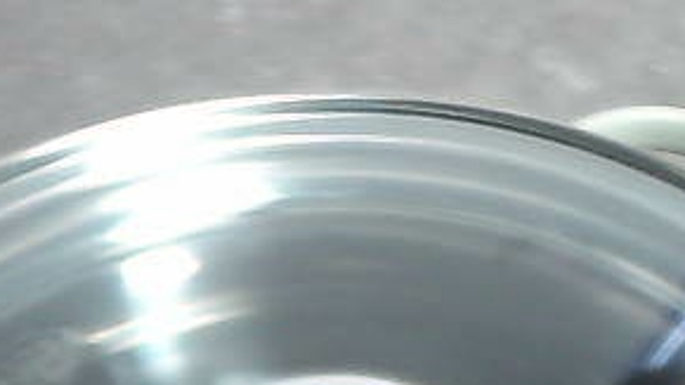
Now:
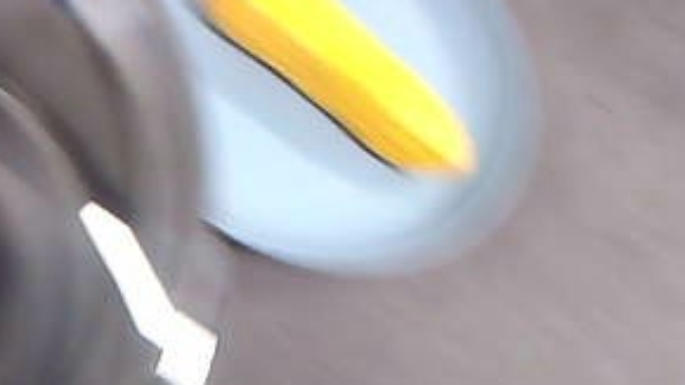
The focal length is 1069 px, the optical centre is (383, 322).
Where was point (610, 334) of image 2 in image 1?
out of view
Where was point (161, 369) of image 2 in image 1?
out of view
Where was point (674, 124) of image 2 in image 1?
out of view
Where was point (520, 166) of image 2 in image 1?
out of view
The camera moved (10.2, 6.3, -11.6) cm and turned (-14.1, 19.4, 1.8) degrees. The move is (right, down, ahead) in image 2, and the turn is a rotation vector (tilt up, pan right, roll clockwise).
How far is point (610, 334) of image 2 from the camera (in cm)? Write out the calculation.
In image 1: out of view, so can't triangulate
Depth by eye ≈ 49.4 cm
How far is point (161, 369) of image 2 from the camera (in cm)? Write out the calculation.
In image 1: out of view, so can't triangulate
Depth by eye ≈ 29.2 cm
